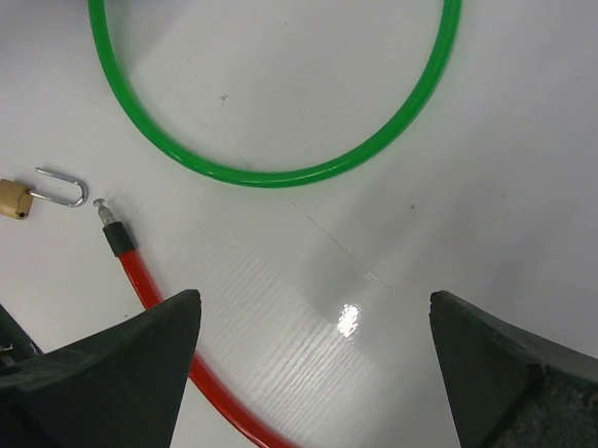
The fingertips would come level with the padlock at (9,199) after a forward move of 17 cm.
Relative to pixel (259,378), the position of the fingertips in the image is higher.
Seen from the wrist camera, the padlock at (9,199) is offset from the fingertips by 26 cm left.
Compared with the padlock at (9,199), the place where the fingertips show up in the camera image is lower.
